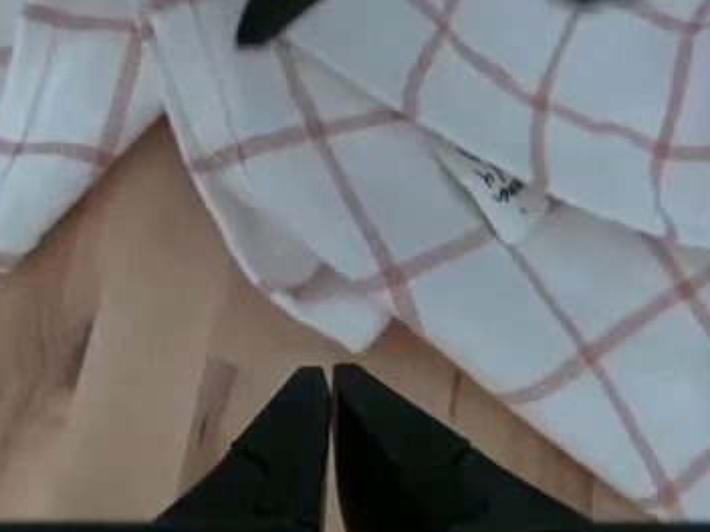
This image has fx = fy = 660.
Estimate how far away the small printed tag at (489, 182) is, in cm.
26.9
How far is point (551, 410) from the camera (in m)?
0.235
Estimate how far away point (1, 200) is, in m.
0.237
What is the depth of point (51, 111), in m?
0.247
